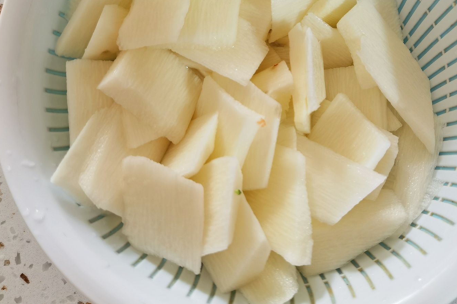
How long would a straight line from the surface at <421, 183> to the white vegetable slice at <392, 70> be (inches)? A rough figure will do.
2 in
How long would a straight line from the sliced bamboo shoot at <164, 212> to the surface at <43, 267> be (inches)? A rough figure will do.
4 in
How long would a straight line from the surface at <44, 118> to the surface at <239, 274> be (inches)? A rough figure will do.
4 in
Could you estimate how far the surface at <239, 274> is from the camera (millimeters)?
237 mm
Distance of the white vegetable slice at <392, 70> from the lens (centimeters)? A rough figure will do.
26 cm
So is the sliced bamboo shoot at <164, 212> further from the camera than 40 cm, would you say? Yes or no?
No
